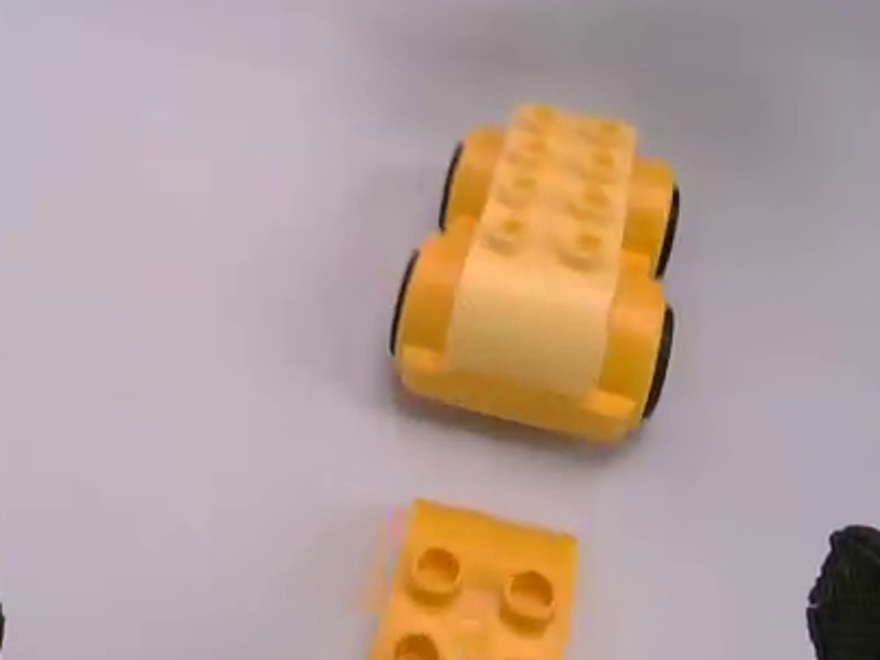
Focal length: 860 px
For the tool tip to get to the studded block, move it 0.9 cm to the right, 4.4 cm down and 2.6 cm forward.
